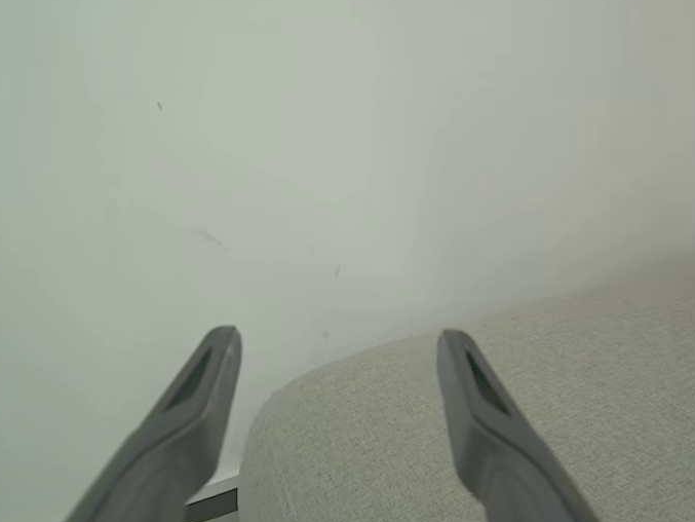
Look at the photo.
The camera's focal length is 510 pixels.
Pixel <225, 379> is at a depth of 9.3 cm.
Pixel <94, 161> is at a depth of 58.0 cm.
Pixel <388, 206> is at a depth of 71.3 cm.
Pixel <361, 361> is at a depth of 47.5 cm.
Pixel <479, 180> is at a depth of 74.9 cm.
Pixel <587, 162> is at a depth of 80.5 cm.
